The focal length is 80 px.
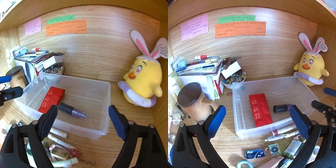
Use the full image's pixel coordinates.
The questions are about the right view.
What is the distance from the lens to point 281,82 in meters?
0.292

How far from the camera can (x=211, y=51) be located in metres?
0.294

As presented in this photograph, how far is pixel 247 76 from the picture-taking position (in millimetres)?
402

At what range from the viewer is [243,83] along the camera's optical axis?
0.852ft

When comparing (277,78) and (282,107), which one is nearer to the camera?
(282,107)

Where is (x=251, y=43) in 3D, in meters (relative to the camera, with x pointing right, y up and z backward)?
(-0.003, 0.172, -0.308)

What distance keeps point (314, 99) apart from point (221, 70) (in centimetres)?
35.3

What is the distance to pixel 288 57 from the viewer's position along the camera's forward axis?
0.376 metres

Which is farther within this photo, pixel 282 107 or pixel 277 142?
pixel 282 107

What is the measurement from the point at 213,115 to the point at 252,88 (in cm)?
20.4

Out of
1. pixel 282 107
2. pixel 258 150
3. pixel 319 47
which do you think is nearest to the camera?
pixel 258 150

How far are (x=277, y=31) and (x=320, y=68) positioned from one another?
260 millimetres

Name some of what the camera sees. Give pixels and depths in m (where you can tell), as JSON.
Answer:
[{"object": "yellow plush chick", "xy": [310, 67], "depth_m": 0.284}, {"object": "small green packet", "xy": [274, 149], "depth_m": 0.146}, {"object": "tape roll", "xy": [244, 165]}, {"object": "red box", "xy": [260, 110], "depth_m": 0.242}, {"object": "blue Max box", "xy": [255, 153]}, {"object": "clear plastic bin", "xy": [237, 103]}]

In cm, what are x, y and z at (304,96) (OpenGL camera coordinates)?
(20.2, -5.0, -25.3)

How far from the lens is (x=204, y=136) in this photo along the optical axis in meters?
0.048

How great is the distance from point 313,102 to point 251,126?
0.595 feet

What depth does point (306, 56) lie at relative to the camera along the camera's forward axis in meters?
0.302

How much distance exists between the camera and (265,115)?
0.232 metres
